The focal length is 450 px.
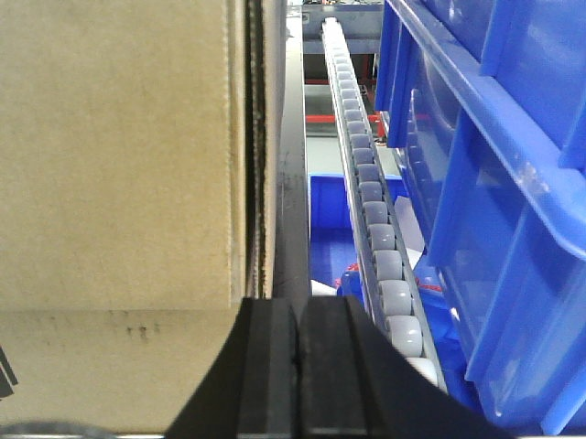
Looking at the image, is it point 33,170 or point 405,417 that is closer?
point 405,417

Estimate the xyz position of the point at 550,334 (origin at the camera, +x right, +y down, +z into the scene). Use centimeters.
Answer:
(12.1, 6.2, 21.6)

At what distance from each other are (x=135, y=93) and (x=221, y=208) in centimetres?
4.3

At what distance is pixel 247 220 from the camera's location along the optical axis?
156mm

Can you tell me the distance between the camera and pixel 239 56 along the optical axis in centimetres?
12.7

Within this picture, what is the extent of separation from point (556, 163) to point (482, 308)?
0.135m

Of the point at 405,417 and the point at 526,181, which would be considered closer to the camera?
the point at 405,417

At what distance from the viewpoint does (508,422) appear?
0.919ft

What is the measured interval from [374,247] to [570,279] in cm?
24.9

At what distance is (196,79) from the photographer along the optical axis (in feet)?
0.415

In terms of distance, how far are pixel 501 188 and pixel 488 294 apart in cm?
6.9

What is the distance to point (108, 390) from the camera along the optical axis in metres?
0.226

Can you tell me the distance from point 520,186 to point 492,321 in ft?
0.317

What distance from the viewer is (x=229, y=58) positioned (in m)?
0.125

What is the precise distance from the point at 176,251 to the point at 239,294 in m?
0.030

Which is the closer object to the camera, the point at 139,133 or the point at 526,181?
the point at 139,133

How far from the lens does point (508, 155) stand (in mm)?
210

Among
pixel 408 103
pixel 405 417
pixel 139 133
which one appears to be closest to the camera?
pixel 405 417

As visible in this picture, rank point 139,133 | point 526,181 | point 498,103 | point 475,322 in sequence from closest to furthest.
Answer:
point 139,133, point 526,181, point 498,103, point 475,322

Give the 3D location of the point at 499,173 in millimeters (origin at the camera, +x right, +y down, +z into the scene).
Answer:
(118, -17, 263)

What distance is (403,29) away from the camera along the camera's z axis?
462mm

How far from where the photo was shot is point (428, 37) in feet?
1.108

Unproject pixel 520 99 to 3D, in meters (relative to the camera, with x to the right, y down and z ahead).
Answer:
(0.117, -0.053, 0.236)
